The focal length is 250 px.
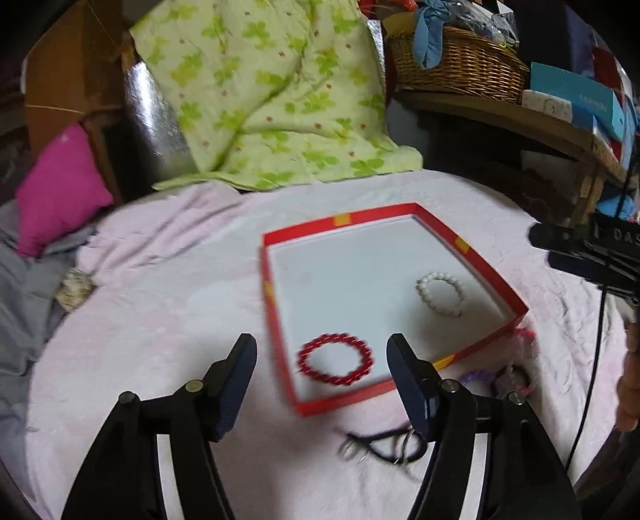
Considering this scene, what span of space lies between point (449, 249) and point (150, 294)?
482 mm

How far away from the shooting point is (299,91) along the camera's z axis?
0.677 metres

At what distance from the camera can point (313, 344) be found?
0.233 meters

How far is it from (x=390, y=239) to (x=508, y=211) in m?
0.344

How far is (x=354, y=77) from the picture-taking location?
674 mm

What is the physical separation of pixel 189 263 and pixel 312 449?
14.48 inches

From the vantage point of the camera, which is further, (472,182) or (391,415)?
(472,182)

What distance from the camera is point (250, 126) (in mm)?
679

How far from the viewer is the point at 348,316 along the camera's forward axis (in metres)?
0.259

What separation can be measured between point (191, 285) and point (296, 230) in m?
0.184

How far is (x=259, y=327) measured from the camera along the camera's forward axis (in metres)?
0.270

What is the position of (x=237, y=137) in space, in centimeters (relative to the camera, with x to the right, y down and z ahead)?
(-27.8, -46.2, 70.3)

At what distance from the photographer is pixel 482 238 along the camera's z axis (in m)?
0.353

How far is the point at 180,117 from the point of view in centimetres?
62.8

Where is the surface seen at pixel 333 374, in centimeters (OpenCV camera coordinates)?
(1.2, 9.0, 20.9)

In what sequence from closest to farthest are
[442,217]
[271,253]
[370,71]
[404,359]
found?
[404,359] < [271,253] < [442,217] < [370,71]

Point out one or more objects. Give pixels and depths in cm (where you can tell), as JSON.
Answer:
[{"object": "shallow red-rimmed tray", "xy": [276, 320], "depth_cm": 24.8}, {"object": "red bead bracelet", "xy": [335, 359]}, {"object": "green-patterned quilt", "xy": [263, 92], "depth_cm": 63.1}, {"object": "wicker basket", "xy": [456, 64]}, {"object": "dark cord necklace", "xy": [383, 444]}, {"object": "white bead bracelet", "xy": [440, 293]}]

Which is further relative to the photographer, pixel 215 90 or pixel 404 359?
pixel 215 90
